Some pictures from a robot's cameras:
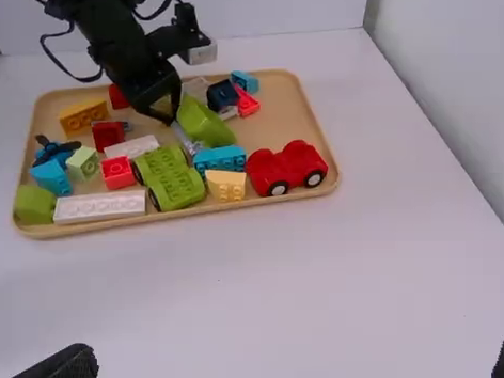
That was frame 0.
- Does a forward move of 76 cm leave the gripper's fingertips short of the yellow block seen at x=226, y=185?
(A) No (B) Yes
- A
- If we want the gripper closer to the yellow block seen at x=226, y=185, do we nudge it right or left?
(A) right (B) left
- B
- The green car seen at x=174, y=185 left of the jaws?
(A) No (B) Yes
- B
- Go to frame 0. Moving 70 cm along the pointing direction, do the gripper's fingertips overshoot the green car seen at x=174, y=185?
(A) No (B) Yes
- B
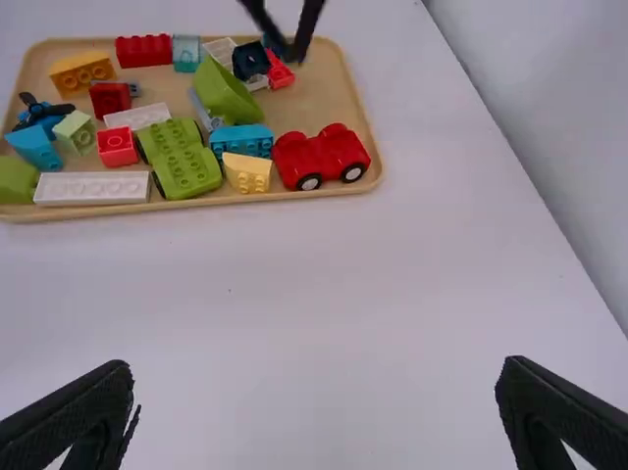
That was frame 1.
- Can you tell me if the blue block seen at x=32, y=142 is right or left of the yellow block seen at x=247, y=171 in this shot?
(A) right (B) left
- B
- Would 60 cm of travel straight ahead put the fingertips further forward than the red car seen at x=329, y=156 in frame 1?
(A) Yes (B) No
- A
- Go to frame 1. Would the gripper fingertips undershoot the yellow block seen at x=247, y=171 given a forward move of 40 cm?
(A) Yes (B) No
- B
